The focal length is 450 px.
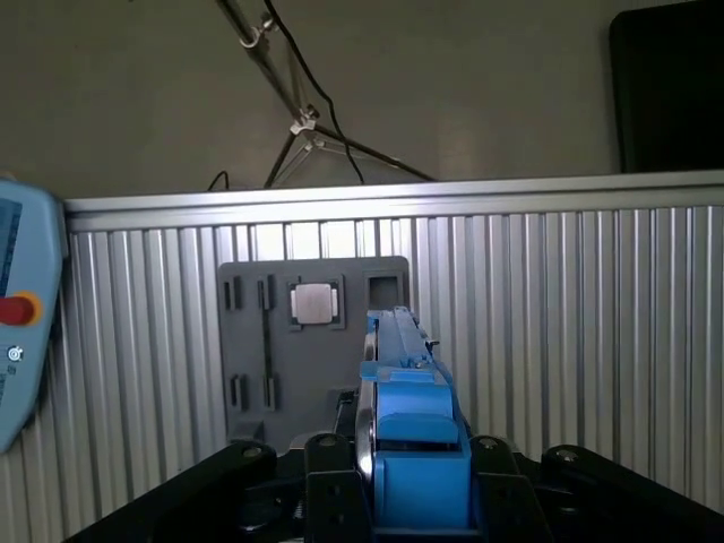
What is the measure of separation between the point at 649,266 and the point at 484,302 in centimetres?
18.7

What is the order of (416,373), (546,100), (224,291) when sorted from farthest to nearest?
(546,100) → (224,291) → (416,373)

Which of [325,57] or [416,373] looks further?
[325,57]

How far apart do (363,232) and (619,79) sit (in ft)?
3.692

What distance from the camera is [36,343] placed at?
470 mm

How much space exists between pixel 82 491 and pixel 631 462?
62.4cm

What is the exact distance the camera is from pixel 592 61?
4.260ft

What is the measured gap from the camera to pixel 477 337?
1.640 ft

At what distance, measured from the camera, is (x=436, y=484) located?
0.340 ft

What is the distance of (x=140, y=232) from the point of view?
501 millimetres

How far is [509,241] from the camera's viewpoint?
50.1 centimetres

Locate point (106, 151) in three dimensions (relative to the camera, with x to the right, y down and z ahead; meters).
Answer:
(-0.767, -0.382, 1.338)

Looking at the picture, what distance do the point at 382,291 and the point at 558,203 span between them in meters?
0.219

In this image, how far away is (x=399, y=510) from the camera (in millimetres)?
104

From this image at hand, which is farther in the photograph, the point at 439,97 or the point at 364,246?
the point at 439,97

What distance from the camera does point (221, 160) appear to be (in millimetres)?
1327

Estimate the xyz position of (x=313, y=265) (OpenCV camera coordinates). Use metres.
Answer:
(-0.051, -0.013, 0.485)

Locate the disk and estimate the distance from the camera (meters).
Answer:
(411, 420), 0.112 meters
